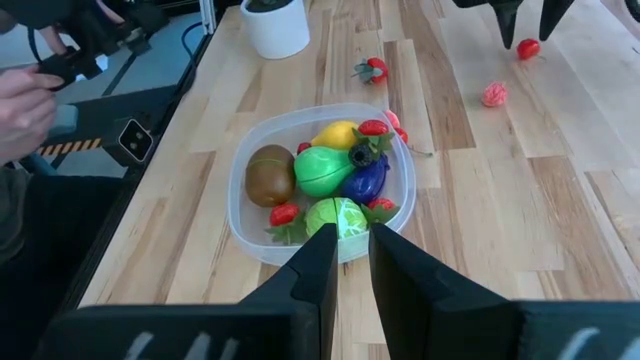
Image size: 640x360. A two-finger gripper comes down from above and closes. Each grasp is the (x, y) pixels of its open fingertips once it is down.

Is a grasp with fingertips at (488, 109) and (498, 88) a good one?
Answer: Yes

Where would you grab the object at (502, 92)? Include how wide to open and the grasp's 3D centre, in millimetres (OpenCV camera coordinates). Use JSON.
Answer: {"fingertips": [[469, 100], [518, 94]], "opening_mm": 55, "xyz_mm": [195, -99, 380]}

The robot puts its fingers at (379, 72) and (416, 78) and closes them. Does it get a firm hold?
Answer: No

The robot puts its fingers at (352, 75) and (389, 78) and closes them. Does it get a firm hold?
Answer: Yes

